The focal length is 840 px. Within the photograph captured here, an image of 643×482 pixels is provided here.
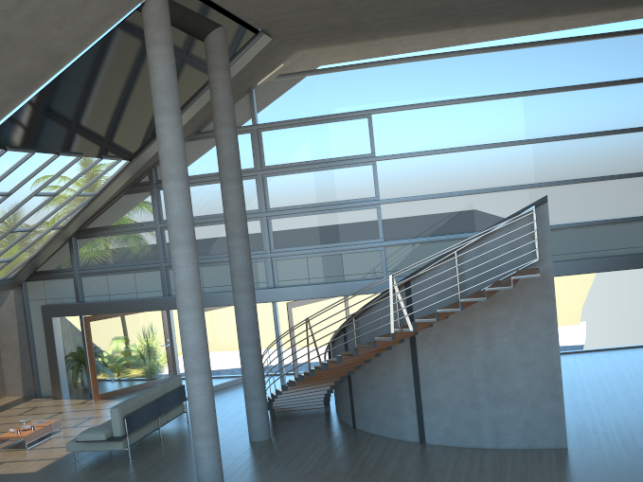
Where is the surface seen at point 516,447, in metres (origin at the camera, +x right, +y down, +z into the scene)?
(2.85, 3.02, 12.15)

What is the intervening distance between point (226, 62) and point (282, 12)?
1.29m

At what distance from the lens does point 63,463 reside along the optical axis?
13952 mm

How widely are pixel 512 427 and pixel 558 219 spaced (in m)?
6.36

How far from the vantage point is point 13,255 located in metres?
18.3

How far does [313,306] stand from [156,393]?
14.8 feet

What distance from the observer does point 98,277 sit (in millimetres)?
19494

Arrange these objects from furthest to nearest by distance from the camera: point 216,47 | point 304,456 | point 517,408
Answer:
1. point 216,47
2. point 304,456
3. point 517,408

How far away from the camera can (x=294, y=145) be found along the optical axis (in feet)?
58.6

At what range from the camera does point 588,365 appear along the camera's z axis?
17504 millimetres

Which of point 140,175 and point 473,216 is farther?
point 140,175

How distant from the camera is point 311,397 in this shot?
15233mm

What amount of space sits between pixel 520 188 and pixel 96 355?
33.4ft

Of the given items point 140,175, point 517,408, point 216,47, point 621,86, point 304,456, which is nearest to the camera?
point 517,408

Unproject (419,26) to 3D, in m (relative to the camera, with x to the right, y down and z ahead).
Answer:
(1.88, -4.13, 16.43)

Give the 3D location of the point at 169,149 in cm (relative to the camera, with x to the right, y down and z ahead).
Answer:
(-211, -127, 1173)

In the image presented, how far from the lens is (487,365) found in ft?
40.2

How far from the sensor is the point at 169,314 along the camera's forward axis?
1879cm

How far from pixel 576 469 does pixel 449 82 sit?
893 cm

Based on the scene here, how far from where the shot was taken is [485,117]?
1727cm

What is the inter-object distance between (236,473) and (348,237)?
6.67 metres

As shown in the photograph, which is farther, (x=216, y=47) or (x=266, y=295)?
(x=266, y=295)

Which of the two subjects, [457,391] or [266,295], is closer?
[457,391]
